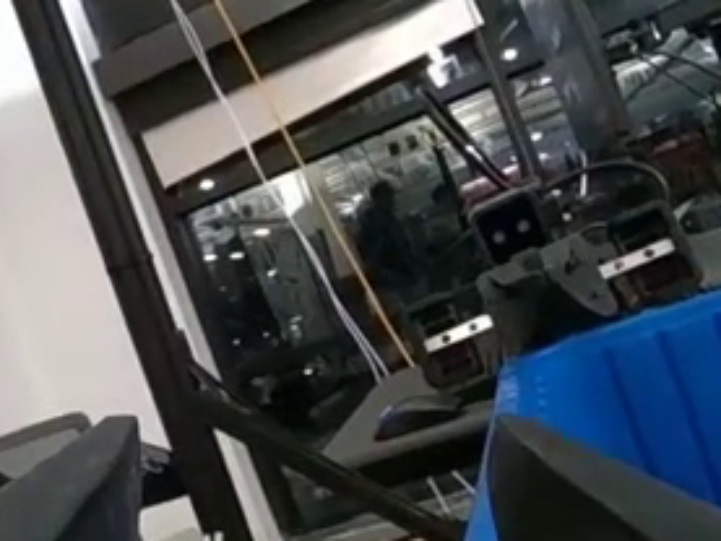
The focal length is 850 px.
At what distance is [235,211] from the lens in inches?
166.47

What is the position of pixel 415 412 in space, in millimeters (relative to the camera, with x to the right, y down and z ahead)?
(66, 182, 1099)

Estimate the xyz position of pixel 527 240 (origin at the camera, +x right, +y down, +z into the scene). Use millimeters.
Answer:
(111, -20, 603)

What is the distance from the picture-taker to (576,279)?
538 mm

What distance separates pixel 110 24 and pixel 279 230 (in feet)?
4.34

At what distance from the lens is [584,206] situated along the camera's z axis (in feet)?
1.97

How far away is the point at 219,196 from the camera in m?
4.24

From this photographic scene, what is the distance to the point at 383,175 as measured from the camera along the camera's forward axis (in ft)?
13.72

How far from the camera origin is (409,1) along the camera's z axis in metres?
4.04

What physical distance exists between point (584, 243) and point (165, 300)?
16.03 inches

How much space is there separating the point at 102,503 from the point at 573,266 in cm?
48.1

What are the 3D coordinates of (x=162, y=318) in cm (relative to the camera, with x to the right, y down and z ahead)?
(-18.4, 4.5, 77.1)

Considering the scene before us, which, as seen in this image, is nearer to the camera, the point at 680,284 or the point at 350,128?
the point at 680,284

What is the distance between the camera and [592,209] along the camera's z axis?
23.50 inches

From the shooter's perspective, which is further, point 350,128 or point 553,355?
point 350,128

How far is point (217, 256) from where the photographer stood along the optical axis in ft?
13.93

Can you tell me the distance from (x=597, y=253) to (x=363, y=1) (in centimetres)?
375.1

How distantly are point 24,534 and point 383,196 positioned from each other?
13.567 feet

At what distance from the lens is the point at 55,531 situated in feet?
0.23

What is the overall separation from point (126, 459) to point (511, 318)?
0.50 meters
